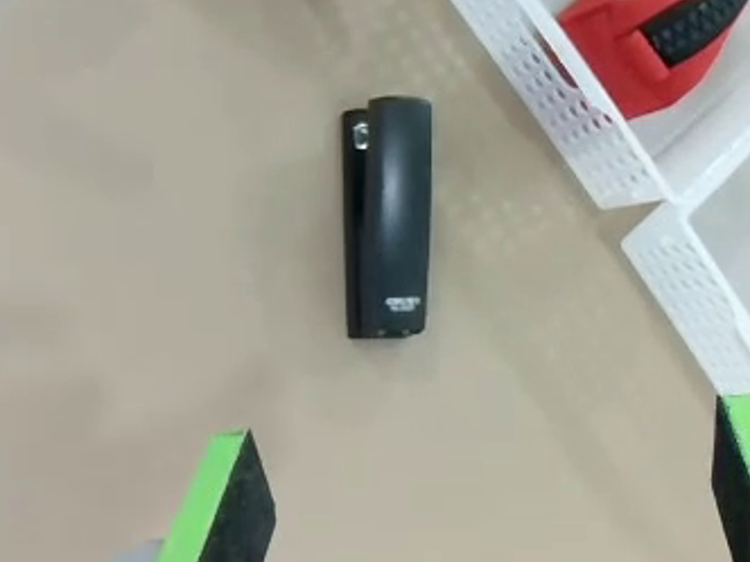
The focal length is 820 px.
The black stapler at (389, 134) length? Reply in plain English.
Best guess, 11.2 centimetres.
